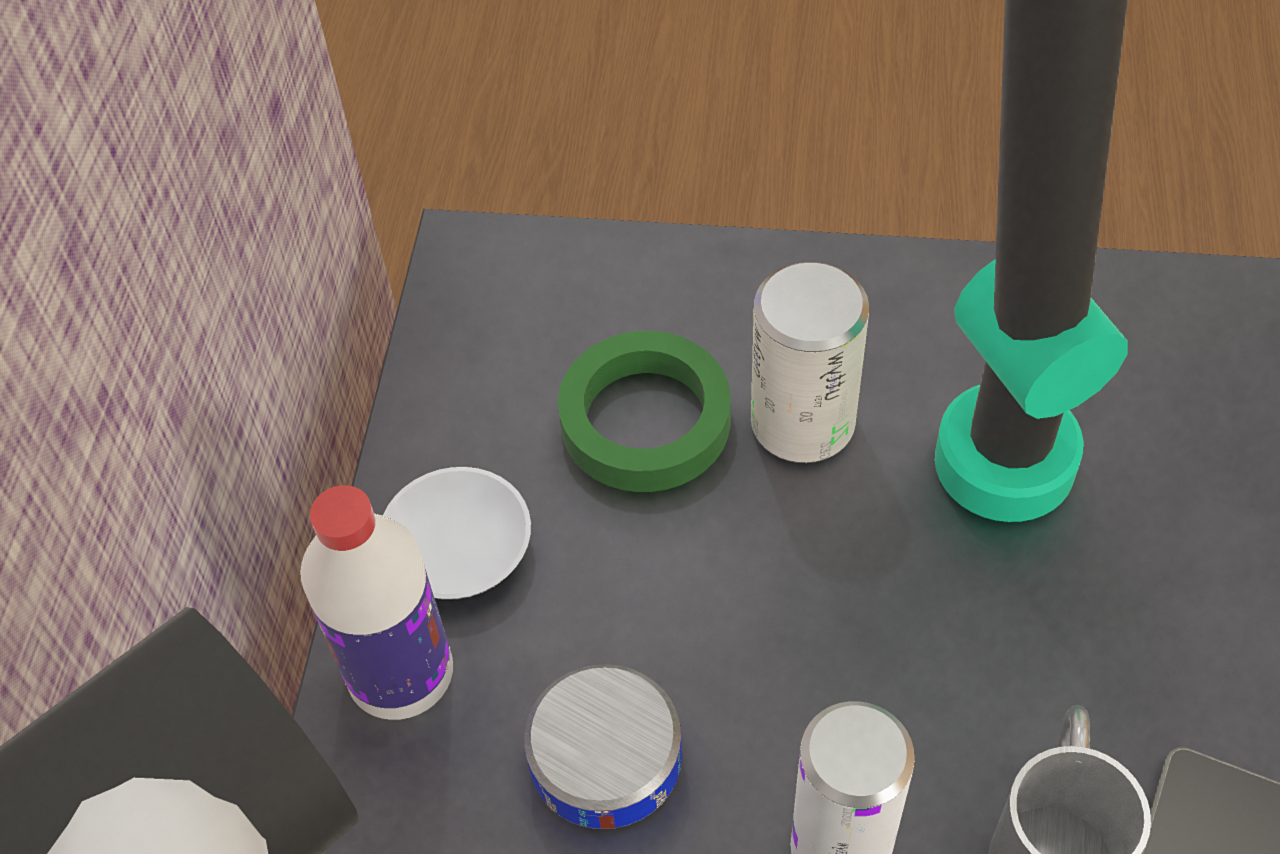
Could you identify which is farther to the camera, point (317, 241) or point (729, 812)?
point (317, 241)

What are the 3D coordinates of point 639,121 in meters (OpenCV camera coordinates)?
(-0.001, -0.436, 2.259)

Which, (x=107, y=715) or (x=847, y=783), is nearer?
(x=107, y=715)

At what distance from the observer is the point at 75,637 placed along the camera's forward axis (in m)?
0.722

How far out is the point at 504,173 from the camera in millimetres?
2212

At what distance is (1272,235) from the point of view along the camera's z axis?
208.9cm

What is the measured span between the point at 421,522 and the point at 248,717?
511mm

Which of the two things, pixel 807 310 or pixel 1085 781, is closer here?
pixel 1085 781

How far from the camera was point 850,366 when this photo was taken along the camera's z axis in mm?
918

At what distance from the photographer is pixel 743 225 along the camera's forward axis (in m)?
2.138

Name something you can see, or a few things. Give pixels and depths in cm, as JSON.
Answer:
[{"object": "bottle", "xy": [375, 606], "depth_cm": 80.1}]

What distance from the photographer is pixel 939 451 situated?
0.963 m

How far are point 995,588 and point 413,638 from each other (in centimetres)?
34.3

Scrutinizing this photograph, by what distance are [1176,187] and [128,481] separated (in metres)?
1.722

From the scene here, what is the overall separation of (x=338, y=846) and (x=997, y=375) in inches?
17.43

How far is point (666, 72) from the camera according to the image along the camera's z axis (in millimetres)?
2314

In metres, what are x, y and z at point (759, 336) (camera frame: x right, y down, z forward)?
(0.069, -0.052, 0.913)

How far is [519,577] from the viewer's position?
0.952 meters
